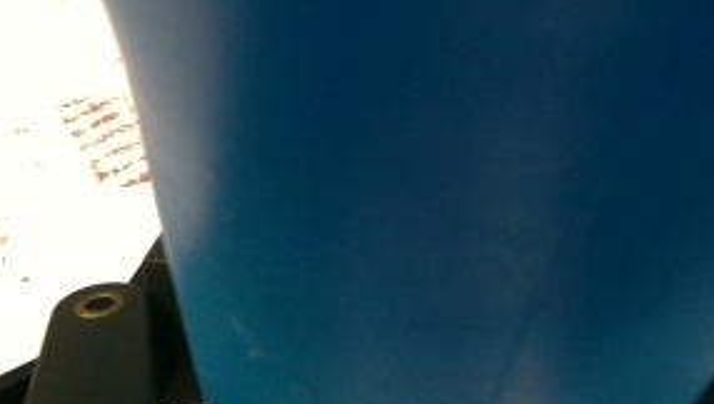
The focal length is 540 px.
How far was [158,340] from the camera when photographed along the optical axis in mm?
76

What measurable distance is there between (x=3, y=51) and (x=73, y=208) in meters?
0.134

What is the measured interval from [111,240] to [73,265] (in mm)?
15

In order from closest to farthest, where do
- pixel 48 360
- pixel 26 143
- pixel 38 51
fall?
1. pixel 48 360
2. pixel 26 143
3. pixel 38 51

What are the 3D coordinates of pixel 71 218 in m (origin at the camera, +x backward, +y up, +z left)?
(-0.198, -0.006, 0.107)

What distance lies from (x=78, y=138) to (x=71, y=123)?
0.012 m

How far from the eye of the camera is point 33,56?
0.888ft

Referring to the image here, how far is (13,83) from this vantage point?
254mm

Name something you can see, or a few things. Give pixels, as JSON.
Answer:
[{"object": "close blue bottle", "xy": [498, 165]}]

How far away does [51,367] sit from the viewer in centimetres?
6.4

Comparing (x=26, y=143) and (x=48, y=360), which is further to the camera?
(x=26, y=143)

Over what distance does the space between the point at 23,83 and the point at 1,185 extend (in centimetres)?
7.4

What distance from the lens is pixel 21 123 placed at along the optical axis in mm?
233

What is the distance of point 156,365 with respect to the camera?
0.224 ft

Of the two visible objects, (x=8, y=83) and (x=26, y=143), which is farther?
(x=8, y=83)

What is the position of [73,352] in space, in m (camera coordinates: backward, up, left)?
(-0.067, -0.019, 0.036)

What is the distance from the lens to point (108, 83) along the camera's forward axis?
25.7cm

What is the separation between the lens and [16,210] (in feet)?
0.653
